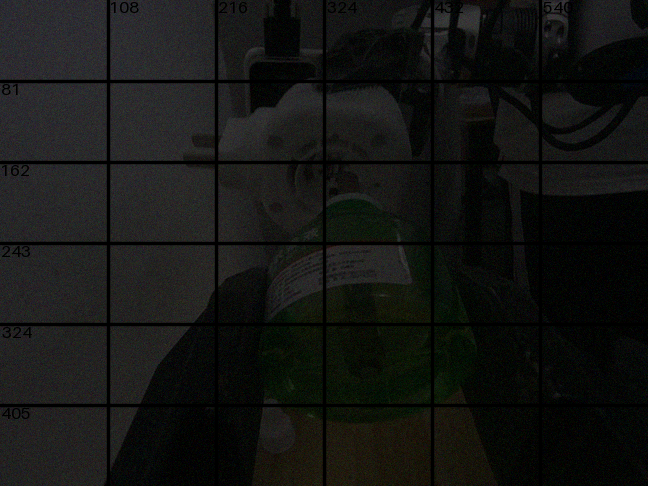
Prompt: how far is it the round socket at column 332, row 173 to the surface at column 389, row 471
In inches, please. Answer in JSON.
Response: {"result_in": 10.8}

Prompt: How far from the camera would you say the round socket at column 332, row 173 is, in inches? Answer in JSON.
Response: {"result_in": 5.7}

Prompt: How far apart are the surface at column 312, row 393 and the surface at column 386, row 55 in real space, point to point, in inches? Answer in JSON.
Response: {"result_in": 5.4}

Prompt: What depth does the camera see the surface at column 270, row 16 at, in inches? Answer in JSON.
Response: {"result_in": 8.1}

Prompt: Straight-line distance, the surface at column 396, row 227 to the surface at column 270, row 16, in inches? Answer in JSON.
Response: {"result_in": 6.9}

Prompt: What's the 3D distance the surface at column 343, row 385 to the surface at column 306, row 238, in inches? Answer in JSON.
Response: {"result_in": 1.2}

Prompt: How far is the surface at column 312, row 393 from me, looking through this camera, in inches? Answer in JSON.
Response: {"result_in": 3.1}

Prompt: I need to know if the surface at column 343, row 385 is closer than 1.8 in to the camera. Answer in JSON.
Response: {"result": false}

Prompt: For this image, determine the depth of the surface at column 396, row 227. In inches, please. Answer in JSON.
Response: {"result_in": 3.2}

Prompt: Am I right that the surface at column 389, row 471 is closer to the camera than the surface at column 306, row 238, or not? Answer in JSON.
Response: {"result": false}

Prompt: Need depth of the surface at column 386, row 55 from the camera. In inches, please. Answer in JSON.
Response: {"result_in": 6.3}

